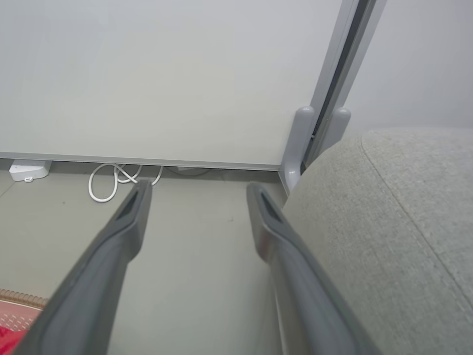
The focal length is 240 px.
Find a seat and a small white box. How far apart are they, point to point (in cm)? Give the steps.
Seat: pixel (420, 221), depth ≈ 15.7 cm
Small white box: pixel (28, 170), depth ≈ 65.6 cm
Gap across the image ≈ 62.8 cm
Depth gap = 65.6 - 15.7 = 49.9 cm
Total distance = sqrt(gap across the image^2 + depth gap^2) = sqrt(62.8^2 + 49.9^2) = 80.2 cm
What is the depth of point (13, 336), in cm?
32.1
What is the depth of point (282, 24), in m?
0.420
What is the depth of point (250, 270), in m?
0.485
